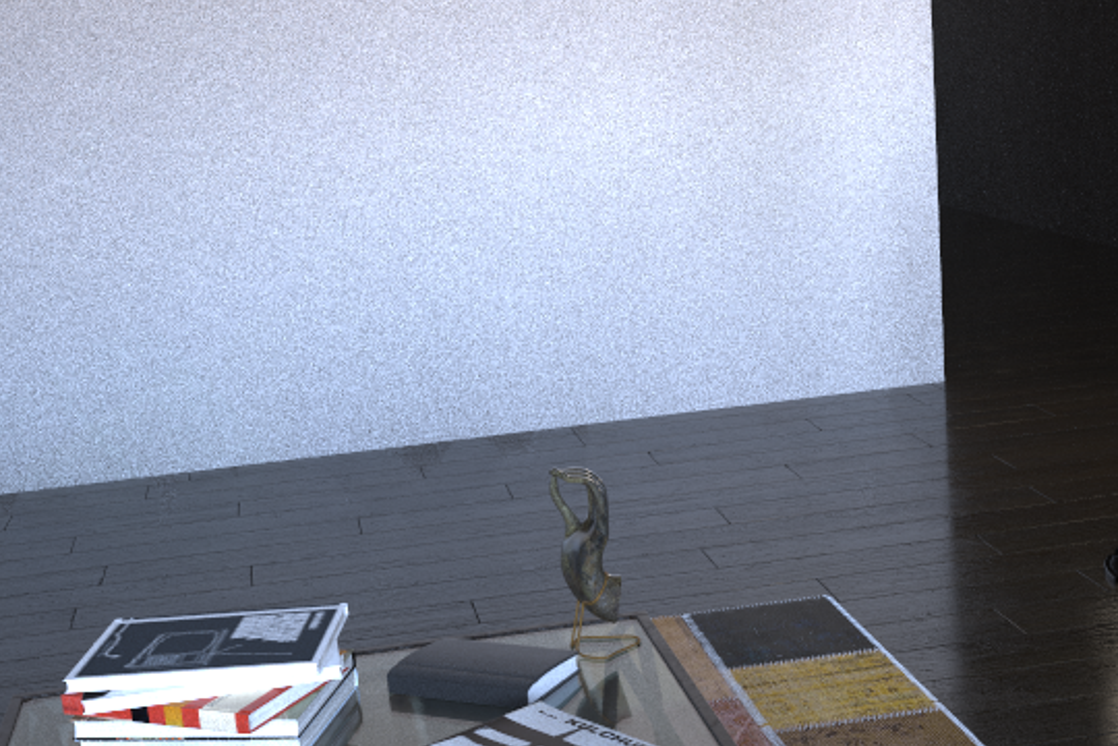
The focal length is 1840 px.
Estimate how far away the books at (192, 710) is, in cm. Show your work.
Endpoints: (63, 711), (349, 663)
True size ~ 31.2 cm
Size in the image = sqrt((349 - 63)**2 + (711 - 663)**2) = 290 px
Distance from the camera = focal length * true size / size in the image = 1840 * 31.2 / 290 = 198.0 cm
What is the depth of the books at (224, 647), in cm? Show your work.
Endpoints: (71, 669), (333, 649)
True size ~ 28.4 cm
Size in the image = sqrt((333 - 71)**2 + (669 - 649)**2) = 263 px
Distance from the camera = focal length * true size / size in the image = 1840 * 28.4 / 263 = 198.7 cm
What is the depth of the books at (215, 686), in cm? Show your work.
Endpoints: (63, 711), (341, 665)
True size ~ 30.5 cm
Size in the image = sqrt((341 - 63)**2 + (711 - 665)**2) = 282 px
Distance from the camera = focal length * true size / size in the image = 1840 * 30.5 / 282 = 199.0 cm
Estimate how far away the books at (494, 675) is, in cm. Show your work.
Endpoints: (395, 664), (566, 681)
True size ~ 19.3 cm
Size in the image = sqrt((566 - 395)**2 + (681 - 664)**2) = 172 px
Distance from the camera = focal length * true size / size in the image = 1840 * 19.3 / 172 = 206.5 cm
